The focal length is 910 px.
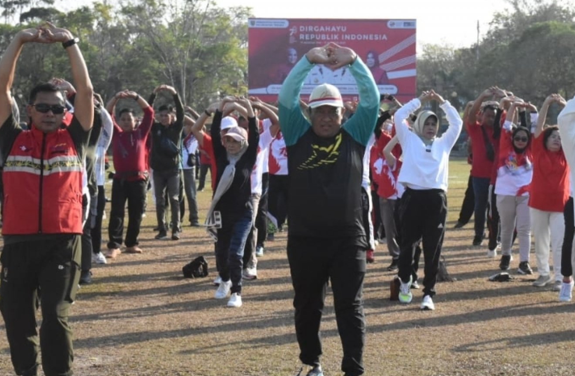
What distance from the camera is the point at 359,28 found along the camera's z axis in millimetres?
32847

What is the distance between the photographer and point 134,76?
6059 cm

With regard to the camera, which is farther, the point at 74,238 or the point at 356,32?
the point at 356,32

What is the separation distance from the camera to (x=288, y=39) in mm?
33184

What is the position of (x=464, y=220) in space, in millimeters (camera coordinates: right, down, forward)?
(3600, 656, 18501)

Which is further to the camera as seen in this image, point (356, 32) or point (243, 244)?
point (356, 32)

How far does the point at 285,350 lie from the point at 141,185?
6.09m

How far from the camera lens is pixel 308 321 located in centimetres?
634

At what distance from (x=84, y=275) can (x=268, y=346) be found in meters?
4.13

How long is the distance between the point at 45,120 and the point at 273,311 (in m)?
4.41

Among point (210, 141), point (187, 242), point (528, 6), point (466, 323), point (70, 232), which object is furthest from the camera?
point (528, 6)

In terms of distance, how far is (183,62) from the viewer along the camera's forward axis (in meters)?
59.6

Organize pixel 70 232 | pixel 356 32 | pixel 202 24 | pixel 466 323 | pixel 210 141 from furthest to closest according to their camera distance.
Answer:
1. pixel 202 24
2. pixel 356 32
3. pixel 210 141
4. pixel 466 323
5. pixel 70 232

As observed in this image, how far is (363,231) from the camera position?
20.4 feet

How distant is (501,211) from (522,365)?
4.79 meters

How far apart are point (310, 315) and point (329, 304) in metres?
3.78

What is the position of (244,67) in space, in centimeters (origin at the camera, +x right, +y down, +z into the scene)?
(-293, -825, 6267)

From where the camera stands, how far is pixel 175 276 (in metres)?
12.2

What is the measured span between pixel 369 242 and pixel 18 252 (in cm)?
249

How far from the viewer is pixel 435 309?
9755mm

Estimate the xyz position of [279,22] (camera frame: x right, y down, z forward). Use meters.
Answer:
(-0.29, -5.98, 33.00)

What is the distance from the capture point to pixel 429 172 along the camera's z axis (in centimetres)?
940

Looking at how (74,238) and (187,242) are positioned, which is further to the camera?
(187,242)
